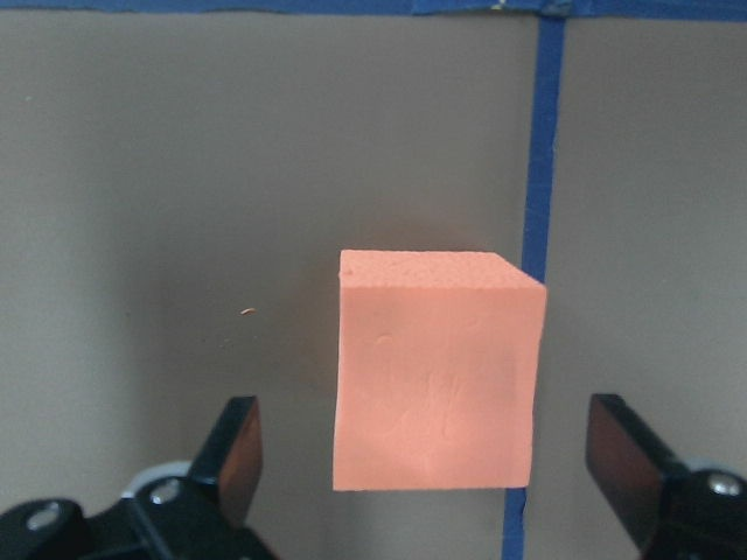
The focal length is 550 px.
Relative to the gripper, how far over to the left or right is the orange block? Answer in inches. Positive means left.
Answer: -0.2
